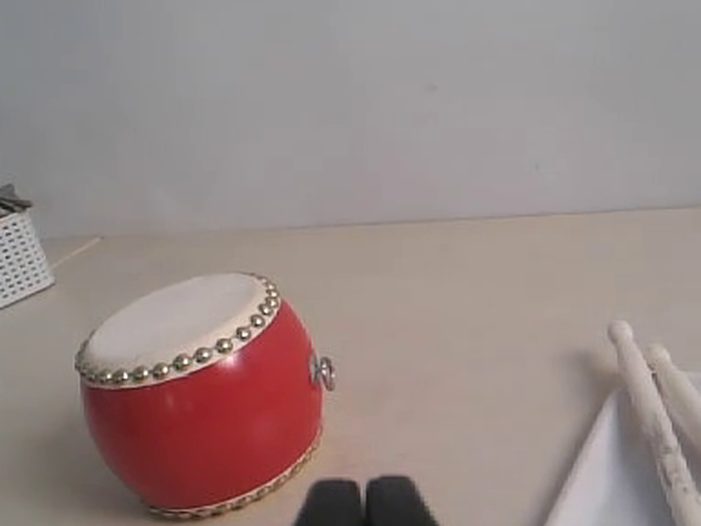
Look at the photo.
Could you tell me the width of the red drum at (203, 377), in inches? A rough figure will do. 5 inches.
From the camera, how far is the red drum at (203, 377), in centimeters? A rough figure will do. 48 centimeters.
